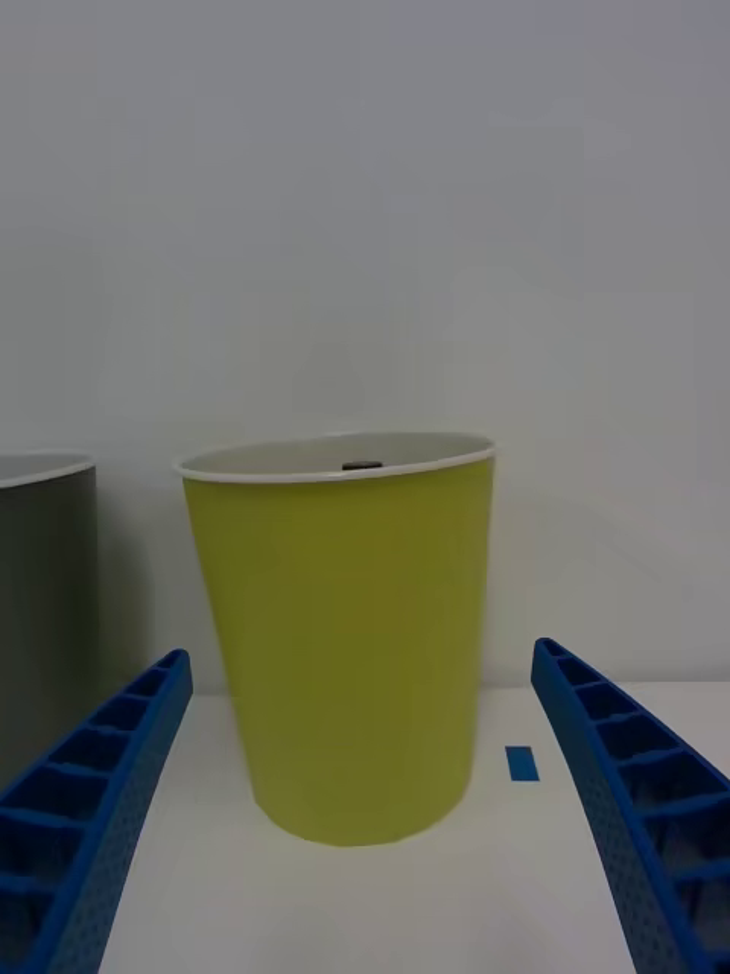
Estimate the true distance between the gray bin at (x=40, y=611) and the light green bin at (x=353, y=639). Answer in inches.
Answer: 8.1 in
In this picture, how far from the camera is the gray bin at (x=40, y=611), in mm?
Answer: 375 mm
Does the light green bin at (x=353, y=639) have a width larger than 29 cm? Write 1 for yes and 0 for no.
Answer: 0
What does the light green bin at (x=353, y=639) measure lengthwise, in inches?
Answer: 10.8 in
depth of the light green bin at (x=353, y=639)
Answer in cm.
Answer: 32.6 cm
